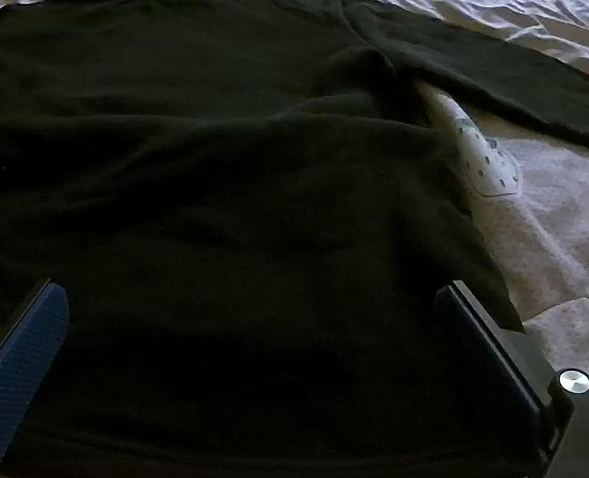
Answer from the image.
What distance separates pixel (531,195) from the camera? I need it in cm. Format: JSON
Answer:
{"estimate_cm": 24.5}
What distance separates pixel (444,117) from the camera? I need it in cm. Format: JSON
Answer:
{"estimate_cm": 27.6}
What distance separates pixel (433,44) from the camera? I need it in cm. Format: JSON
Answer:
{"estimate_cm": 35.2}
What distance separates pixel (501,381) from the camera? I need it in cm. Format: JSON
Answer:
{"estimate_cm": 8.5}
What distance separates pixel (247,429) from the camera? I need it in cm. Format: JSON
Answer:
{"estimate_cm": 15.9}
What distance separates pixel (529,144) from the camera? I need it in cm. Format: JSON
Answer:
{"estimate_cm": 27.8}
